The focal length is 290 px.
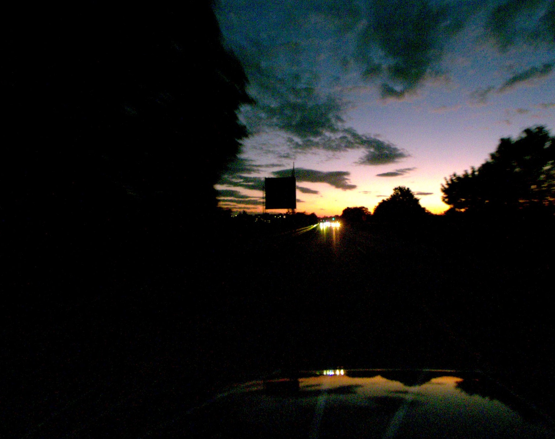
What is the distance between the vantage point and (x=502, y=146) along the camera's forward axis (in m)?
27.6

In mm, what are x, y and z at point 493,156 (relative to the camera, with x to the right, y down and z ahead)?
(24086, -7155, 28272)

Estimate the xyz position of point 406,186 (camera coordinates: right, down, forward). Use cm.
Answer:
(3558, -907, 7399)

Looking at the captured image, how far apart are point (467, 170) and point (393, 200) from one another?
3891 cm

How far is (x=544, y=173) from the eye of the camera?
2467 centimetres

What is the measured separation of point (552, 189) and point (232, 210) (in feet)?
96.3

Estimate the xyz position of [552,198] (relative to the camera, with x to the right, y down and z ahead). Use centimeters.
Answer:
(2703, -216, 2383)

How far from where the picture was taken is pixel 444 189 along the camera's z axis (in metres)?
39.8

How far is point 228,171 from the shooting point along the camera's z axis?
13.8m

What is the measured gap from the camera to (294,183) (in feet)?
110

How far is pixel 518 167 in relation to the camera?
84.4ft

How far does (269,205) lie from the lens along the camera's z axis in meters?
34.6

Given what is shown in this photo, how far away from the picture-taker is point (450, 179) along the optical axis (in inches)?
1505

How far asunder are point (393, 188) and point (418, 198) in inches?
280

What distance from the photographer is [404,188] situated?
73.3m
